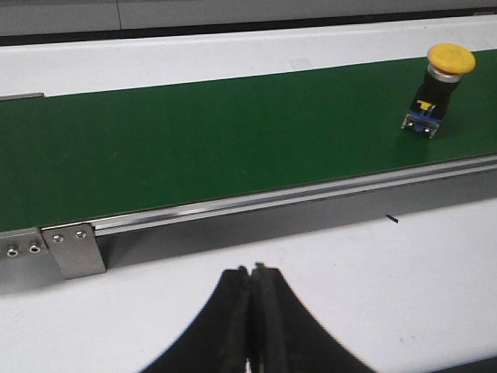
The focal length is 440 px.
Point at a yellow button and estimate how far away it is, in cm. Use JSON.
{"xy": [448, 58], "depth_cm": 36.5}
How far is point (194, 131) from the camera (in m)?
0.395
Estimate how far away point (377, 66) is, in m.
0.479
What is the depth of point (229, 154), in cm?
37.9
